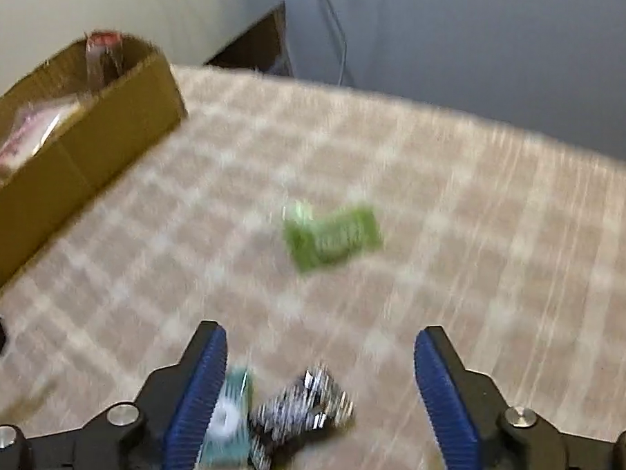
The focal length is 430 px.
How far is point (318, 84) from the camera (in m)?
0.89
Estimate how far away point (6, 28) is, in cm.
35.4
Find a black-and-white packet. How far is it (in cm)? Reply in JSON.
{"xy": [304, 408], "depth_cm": 17.0}
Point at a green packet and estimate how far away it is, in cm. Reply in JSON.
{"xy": [330, 233], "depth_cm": 22.4}
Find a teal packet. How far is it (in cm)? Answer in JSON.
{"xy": [230, 427], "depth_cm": 17.3}
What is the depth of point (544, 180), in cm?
23.1
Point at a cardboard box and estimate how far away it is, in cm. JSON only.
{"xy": [94, 162], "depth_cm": 27.8}
